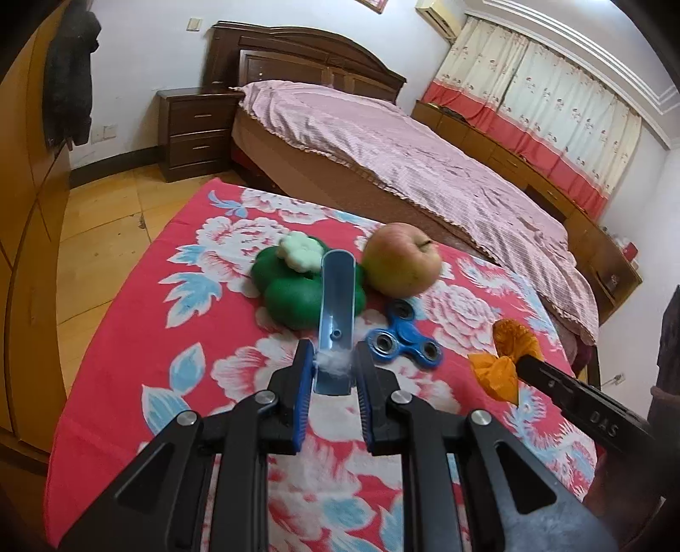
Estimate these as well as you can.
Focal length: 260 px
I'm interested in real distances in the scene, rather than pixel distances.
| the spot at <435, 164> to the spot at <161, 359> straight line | 130.2 centimetres |
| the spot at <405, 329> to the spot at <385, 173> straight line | 71.4 centimetres |
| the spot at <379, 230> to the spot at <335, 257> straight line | 10.0 centimetres |
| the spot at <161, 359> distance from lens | 14.0 centimetres |
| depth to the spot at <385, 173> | 79.9 centimetres |
